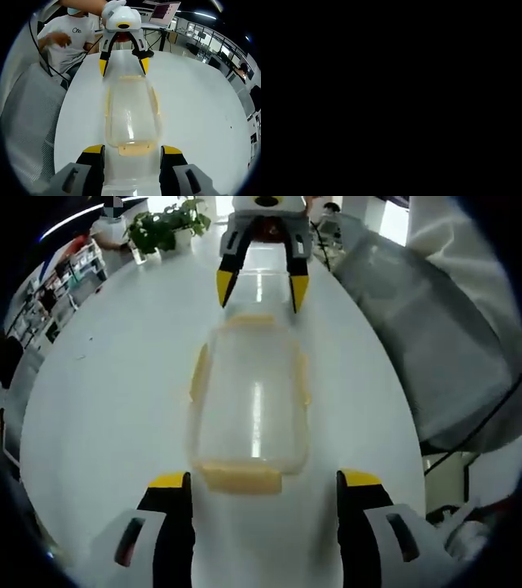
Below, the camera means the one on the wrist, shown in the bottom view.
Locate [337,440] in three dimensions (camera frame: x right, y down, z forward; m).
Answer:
(0.068, 0.046, 0.149)

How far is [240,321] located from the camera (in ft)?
0.740

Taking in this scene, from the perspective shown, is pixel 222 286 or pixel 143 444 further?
pixel 222 286

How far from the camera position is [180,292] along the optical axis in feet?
0.936

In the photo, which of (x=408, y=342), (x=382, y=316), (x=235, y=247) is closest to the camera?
(x=235, y=247)

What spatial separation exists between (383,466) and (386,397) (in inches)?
3.28

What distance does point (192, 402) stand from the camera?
16.5 centimetres

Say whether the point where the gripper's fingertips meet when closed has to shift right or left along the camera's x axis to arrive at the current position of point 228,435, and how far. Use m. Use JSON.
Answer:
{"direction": "left", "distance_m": 0.031}

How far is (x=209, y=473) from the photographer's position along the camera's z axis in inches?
5.18

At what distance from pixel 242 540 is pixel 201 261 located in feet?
2.061

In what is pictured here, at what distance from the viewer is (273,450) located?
0.145 meters

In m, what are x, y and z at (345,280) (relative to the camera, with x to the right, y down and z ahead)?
(0.199, -0.278, 0.332)

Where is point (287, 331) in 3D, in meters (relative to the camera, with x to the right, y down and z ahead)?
(0.029, -0.079, 0.217)

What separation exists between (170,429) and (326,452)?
150mm

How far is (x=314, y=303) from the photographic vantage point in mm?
258

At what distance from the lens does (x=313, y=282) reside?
0.305 meters

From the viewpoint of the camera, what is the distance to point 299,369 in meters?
0.187

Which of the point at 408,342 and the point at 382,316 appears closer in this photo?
the point at 408,342

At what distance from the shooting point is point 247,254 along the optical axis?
1.339 feet

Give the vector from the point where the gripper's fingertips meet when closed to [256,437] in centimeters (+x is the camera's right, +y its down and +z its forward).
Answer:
(-0.5, -1.1, 2.6)

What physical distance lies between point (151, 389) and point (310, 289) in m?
0.317

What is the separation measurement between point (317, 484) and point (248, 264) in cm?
46.5

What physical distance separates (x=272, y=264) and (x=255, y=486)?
46.6 centimetres

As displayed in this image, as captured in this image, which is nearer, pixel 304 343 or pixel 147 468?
pixel 147 468

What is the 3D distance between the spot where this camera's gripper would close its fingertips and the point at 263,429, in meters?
0.034

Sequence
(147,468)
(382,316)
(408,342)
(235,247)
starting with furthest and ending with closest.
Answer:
1. (382,316)
2. (408,342)
3. (235,247)
4. (147,468)

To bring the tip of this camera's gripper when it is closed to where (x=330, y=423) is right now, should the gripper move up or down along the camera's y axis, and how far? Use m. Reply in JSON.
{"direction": "up", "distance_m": 0.020}
